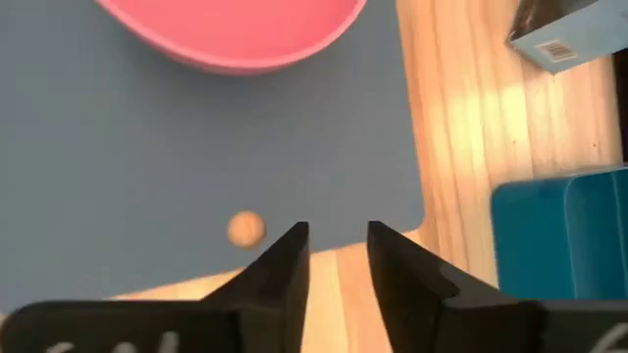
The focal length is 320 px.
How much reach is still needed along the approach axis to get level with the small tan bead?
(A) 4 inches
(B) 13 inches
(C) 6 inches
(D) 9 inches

(A)

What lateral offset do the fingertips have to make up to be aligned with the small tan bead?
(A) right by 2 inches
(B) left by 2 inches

(B)

